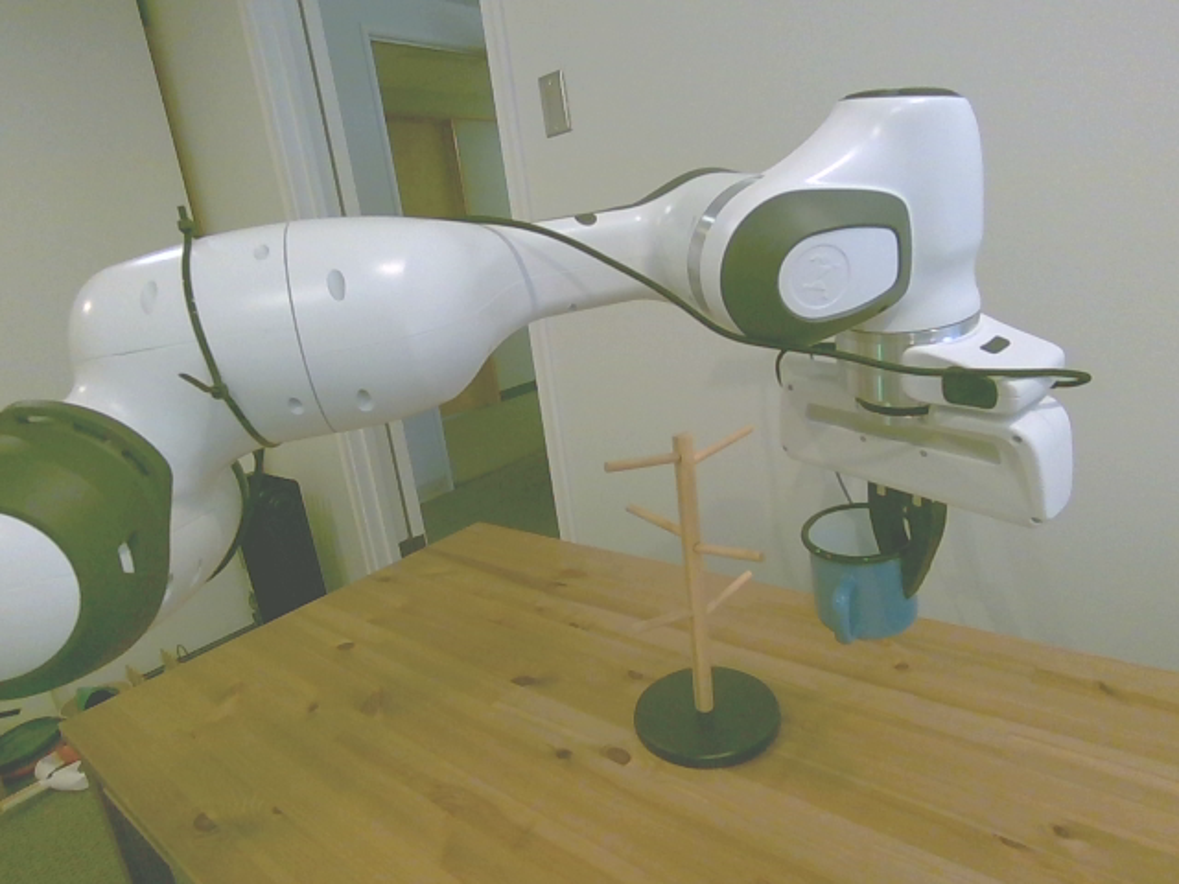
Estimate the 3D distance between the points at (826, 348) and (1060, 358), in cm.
14.5
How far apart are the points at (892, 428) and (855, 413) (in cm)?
2.8
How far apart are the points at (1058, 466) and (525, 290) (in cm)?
32.9
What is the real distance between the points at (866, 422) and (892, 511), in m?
0.07
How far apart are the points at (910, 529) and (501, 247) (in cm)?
34.4
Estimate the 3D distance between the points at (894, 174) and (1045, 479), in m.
0.19
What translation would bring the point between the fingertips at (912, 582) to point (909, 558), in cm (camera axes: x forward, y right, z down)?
-2.0, -1.2, -2.1
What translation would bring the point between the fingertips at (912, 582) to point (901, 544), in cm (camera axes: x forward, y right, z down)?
-2.0, -1.7, -3.2
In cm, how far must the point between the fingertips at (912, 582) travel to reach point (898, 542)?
4.2
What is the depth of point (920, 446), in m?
0.47
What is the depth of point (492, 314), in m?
0.40
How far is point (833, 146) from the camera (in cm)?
38.9
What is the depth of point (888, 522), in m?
0.53
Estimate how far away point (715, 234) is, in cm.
39.7
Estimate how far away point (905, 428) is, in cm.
48.1
